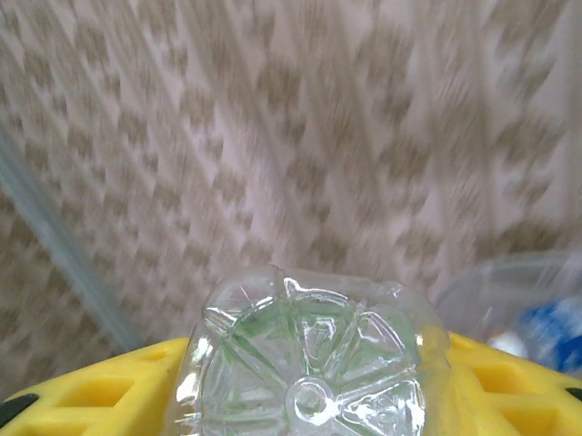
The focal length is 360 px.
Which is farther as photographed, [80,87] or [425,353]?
[80,87]

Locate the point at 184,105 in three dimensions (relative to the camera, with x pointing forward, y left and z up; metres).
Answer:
(0.542, 0.168, 0.172)

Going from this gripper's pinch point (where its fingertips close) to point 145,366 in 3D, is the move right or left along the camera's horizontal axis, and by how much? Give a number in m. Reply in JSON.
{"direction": "left", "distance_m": 0.032}

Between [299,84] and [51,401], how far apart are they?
1.500 ft

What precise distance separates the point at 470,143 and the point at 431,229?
132 millimetres

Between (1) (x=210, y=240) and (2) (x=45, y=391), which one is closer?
(2) (x=45, y=391)

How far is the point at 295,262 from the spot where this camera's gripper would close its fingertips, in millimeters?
536

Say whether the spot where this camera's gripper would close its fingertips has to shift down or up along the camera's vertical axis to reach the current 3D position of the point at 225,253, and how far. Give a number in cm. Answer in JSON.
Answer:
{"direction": "down", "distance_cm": 3.3}

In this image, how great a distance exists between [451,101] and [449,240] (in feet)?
0.641

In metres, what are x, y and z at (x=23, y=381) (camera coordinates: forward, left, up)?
(0.745, 0.574, -0.349)

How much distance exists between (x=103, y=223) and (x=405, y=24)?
2.264 ft

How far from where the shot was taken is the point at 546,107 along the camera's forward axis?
384 mm

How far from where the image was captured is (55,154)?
70.3 centimetres

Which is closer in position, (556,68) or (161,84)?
(556,68)

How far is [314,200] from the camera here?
21.61 inches

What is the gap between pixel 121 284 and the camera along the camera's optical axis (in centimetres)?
86.0

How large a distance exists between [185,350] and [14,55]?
30.07 inches

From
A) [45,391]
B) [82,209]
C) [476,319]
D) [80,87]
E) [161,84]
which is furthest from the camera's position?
[82,209]

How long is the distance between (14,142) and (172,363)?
0.872 m

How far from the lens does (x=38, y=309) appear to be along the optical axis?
78.1 centimetres

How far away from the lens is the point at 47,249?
807mm

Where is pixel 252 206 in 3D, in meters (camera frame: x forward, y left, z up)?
(0.597, 0.069, 0.019)

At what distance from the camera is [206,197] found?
0.623 meters

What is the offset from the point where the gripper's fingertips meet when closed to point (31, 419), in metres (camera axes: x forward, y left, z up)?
(-0.037, 0.043, 0.003)

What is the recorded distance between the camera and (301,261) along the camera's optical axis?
621 millimetres

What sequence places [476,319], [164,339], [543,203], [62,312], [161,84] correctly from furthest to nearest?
1. [164,339]
2. [62,312]
3. [161,84]
4. [476,319]
5. [543,203]

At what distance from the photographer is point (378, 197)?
0.509m
